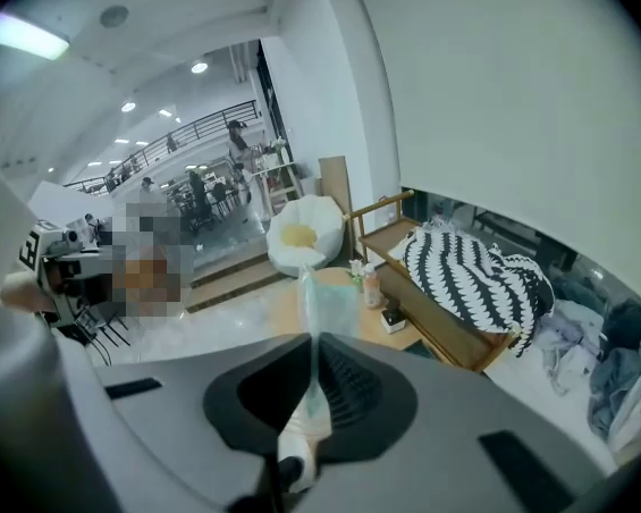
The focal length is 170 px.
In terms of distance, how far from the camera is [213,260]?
2127mm

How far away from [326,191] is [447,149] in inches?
53.92

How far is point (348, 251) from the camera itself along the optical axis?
178.3 cm

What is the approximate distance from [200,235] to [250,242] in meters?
1.749

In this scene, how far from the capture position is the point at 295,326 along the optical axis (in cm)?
75.6

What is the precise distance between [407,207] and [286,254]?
3.829 ft

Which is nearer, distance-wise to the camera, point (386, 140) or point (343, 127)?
point (386, 140)

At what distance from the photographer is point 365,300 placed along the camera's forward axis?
0.714 metres

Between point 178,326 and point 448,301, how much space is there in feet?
7.575

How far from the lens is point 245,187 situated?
8.420 ft

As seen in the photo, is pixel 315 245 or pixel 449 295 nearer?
pixel 449 295

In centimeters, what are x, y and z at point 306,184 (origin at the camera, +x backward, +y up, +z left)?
(-217.3, 96.0, 18.0)

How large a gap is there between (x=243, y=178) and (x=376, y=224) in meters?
2.290

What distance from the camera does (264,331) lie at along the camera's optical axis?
1.332 m

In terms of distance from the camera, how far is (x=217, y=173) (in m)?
3.612

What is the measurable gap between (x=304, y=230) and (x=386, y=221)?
91.6cm

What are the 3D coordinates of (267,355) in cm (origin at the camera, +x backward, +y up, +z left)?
(-7.5, -4.8, 2.6)

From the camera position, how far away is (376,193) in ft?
3.622

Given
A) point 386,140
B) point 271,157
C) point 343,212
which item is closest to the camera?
point 386,140

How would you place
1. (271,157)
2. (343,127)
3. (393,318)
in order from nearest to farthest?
1. (393,318)
2. (343,127)
3. (271,157)

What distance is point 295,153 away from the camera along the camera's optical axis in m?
2.678

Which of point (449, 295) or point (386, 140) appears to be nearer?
point (449, 295)

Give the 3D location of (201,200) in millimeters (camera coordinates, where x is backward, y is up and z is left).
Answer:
(-3241, 1236, 2636)
